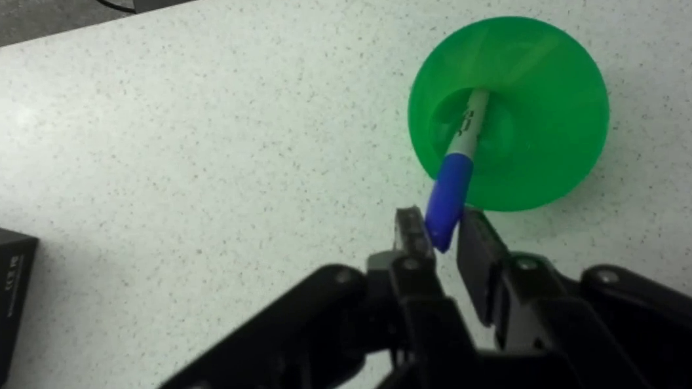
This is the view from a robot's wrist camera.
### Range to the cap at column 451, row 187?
Maybe 7.1in.

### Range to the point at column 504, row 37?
Maybe 7.7in.

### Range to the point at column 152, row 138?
Maybe 11.2in.

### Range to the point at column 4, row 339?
Maybe 11.3in.

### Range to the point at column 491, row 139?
Maybe 10.4in.

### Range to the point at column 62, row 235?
Maybe 11.5in.

